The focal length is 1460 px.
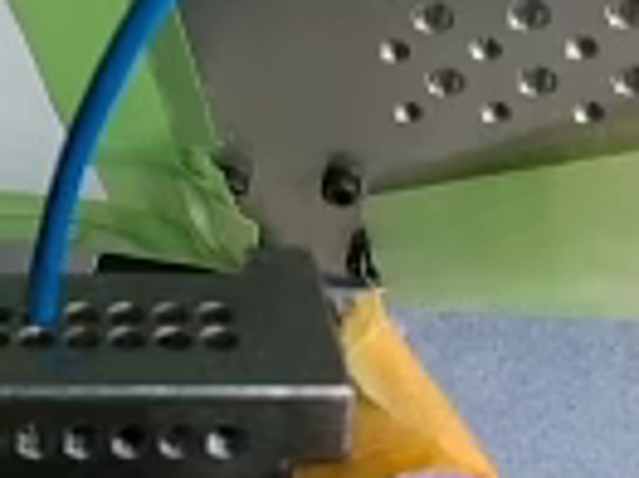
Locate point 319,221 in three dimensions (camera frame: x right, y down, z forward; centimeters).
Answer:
(0.0, -0.5, 39.8)

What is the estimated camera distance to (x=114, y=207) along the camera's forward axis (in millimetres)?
414

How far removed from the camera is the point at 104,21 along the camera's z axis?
354 mm

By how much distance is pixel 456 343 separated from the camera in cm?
42.7

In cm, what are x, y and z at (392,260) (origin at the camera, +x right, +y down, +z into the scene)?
(1.9, 0.6, 39.2)

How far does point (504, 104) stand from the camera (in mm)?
354

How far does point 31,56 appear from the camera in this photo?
0.370 meters

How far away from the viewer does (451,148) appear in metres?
0.367

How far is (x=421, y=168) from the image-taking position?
14.71 inches

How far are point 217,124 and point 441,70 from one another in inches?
2.37

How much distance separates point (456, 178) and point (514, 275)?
2.9 centimetres

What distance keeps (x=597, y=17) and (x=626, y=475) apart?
18.0 cm

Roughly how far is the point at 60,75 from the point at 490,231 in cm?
11.4

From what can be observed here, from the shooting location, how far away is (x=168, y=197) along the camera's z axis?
0.404 metres

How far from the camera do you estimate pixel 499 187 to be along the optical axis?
36.8 centimetres

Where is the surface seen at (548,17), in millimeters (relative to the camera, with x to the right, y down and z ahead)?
(49, -48, 328)
